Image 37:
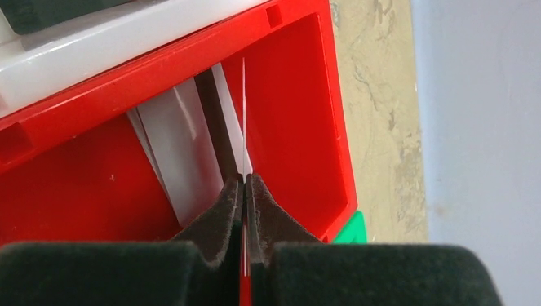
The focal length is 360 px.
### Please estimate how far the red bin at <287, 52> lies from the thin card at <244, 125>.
0.06 m

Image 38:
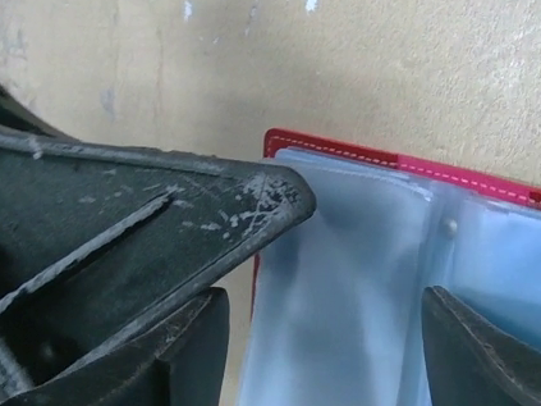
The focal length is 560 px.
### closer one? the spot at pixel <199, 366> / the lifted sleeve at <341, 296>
the spot at pixel <199, 366>

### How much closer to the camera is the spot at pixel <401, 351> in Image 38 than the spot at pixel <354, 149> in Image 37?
0.19 m

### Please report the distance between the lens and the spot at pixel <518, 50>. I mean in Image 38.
0.13 m

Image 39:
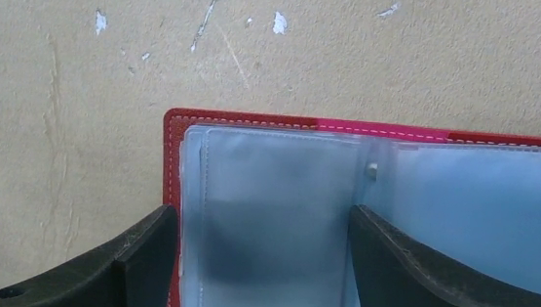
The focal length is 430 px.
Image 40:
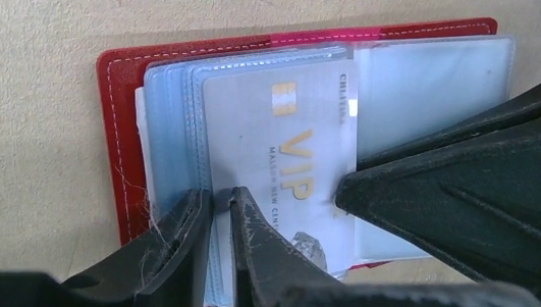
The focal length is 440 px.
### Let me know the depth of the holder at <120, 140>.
0.14 m

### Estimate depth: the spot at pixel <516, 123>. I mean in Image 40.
0.15 m

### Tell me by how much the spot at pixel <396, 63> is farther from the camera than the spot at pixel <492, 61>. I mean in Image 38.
0.02 m

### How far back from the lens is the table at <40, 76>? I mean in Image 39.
0.18 m

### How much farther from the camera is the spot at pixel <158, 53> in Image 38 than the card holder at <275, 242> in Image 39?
0.10 m

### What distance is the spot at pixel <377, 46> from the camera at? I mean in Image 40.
0.16 m

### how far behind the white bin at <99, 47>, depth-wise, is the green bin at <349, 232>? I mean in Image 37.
0.11 m

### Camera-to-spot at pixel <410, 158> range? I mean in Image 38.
0.16 m

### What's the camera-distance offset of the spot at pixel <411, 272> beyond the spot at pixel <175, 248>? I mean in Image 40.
0.13 m

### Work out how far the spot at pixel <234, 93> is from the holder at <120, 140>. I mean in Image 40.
0.04 m

